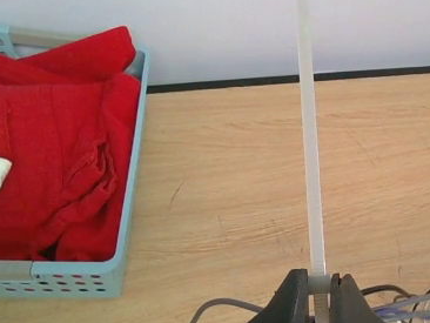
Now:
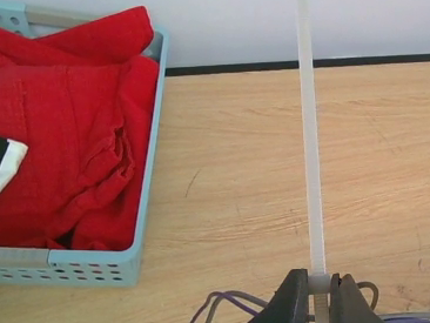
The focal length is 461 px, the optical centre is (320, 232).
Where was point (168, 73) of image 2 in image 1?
[150, 90]
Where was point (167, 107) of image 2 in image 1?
[150, 123]
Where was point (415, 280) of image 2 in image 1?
[395, 285]
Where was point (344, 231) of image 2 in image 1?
[325, 240]
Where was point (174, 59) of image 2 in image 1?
[156, 77]
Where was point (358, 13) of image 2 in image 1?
[336, 29]
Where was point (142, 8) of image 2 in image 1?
[124, 28]
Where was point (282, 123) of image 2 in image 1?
[263, 137]
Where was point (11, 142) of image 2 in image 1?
out of view
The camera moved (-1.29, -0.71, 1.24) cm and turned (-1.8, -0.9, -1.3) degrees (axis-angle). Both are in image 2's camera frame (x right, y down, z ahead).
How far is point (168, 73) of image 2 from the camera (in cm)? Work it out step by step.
In image 1: (150, 90)
Lens distortion: small
Without the rotation = (150, 90) rotated by (1.8, 0.9, 1.3) degrees = (160, 71)
Parallax in x = 160 - 168 = -8 px, too small to triangulate
Estimated depth: about 60.6 cm
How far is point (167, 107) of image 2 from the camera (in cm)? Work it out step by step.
In image 1: (150, 123)
Lens distortion: small
Without the rotation = (150, 123) rotated by (1.8, 0.9, 1.3) degrees = (160, 104)
Parallax in x = 160 - 167 = -7 px, too small to triangulate
Estimated depth: about 55.7 cm
